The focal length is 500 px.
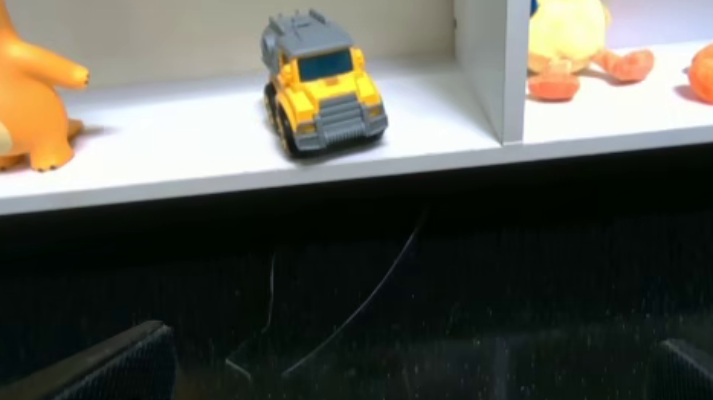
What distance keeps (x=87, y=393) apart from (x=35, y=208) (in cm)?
28.7

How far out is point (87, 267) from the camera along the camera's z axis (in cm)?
39.9

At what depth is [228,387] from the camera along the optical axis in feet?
0.92

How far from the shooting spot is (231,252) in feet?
1.29

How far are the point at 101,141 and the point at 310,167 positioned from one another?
0.17 meters

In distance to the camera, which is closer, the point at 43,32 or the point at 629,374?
the point at 629,374

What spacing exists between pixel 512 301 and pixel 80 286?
1.032 ft

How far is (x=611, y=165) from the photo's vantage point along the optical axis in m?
0.42

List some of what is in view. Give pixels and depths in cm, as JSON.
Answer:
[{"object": "yellow plush duck", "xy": [573, 11], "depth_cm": 33.5}, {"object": "yellow-and-grey truck", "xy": [322, 86], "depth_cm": 28.5}]

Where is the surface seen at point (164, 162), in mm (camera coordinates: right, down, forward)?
(-122, -24, 324)

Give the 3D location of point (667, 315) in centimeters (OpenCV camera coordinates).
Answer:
(18.6, 6.9, 28.1)

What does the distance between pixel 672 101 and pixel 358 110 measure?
8.18 inches

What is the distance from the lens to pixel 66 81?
12.92 inches

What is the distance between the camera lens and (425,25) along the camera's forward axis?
438mm

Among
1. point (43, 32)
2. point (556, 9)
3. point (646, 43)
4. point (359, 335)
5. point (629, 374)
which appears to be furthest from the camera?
point (43, 32)

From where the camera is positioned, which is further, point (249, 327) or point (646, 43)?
point (646, 43)

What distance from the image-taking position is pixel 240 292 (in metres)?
0.35

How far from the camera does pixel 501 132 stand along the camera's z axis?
29.1 centimetres
